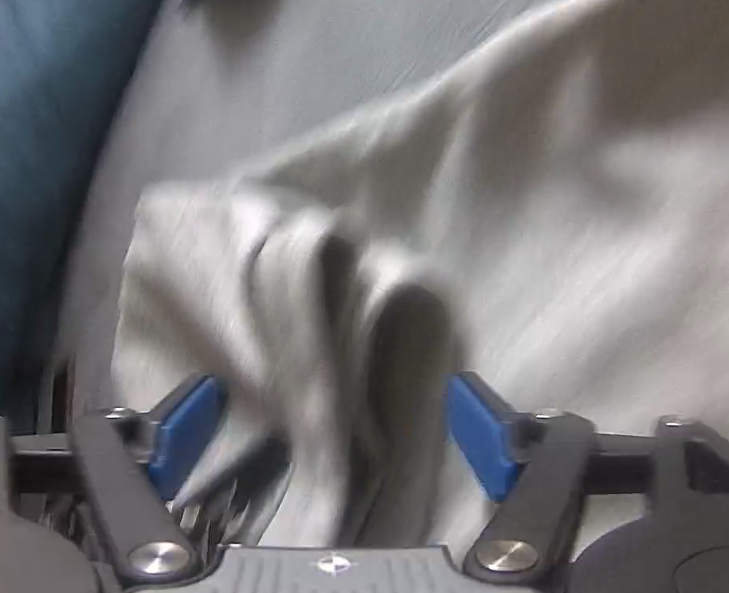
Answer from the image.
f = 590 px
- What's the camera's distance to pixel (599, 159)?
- About 152 mm
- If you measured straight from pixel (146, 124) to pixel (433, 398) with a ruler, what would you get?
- About 485 mm
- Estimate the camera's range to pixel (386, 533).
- About 196 mm
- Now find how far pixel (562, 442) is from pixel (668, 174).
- About 85 mm
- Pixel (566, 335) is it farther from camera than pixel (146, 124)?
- No
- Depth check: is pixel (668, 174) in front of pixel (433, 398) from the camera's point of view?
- Yes
